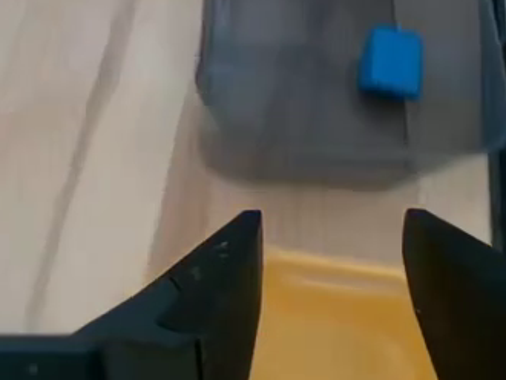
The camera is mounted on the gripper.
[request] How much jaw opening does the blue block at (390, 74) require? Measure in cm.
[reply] Best guess: 3.3 centimeters.
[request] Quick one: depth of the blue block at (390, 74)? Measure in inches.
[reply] It's roughly 10.9 inches from the lens.
